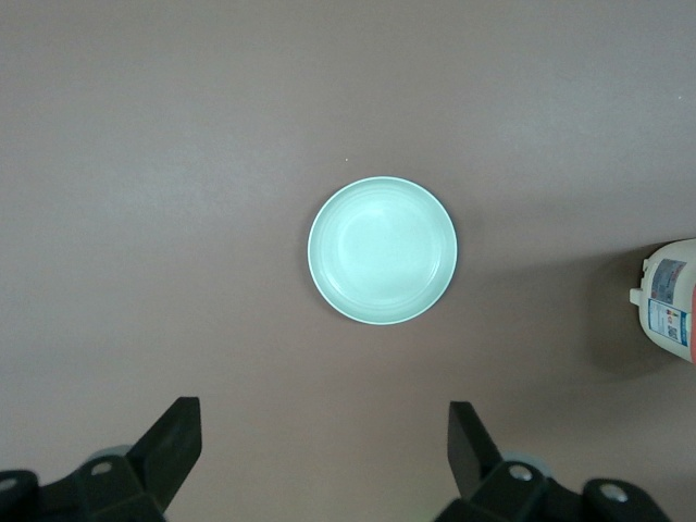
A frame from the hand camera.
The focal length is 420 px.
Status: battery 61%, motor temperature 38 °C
Operator: Quick sanity check: the spot at pixel (115, 449) more than 30 centimetres out from the camera? Write 1 for yes and 0 for no.
Robot: 1
Operator: How far is the plate at (381, 250) from me, looking through this camera?
Robot: approximately 54.5 centimetres
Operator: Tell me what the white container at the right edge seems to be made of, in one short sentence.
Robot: It seems to be made of plastic.
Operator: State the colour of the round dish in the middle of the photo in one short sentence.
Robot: The round dish is pale mint green.
Operator: Is the spot at pixel (206, 481) less than 110 centimetres from the camera? Write 1 for yes and 0 for no.
Robot: 1
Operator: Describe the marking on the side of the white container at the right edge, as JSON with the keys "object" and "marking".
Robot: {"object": "white container", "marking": "printed label with a blue border"}
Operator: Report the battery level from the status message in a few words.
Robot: Battery at 61%
Operator: What is the depth value of the spot at pixel (22, 491)?
Robot: approximately 8.9 centimetres
